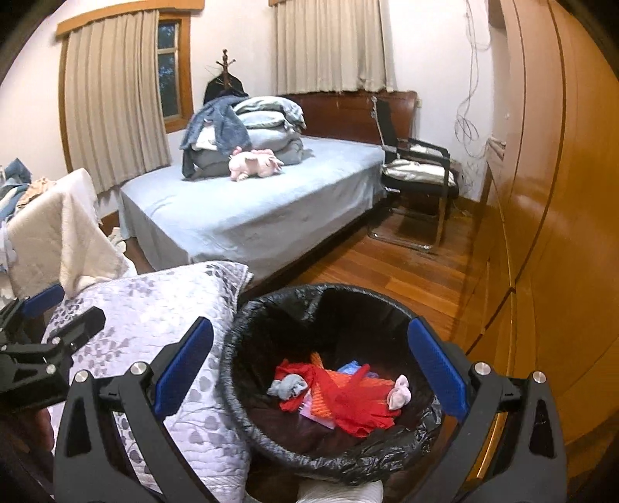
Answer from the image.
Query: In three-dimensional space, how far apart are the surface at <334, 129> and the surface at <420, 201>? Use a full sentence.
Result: The distance separating the surface at <334, 129> and the surface at <420, 201> is roughly 1.21 m.
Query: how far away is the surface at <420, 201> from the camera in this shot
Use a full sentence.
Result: The distance from the camera to the surface at <420, 201> is 1.82 m.
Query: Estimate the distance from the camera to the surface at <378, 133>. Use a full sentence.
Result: From the viewpoint of this photo, the surface at <378, 133> is 2.02 m away.
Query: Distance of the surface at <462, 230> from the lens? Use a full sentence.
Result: The surface at <462, 230> appears at a camera distance of 1.64 m.
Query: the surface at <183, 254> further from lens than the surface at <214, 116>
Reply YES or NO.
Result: NO
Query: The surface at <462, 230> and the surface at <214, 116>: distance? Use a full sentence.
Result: The estimated distance from the surface at <214, 116> to the surface at <462, 230> is 2.01 m.
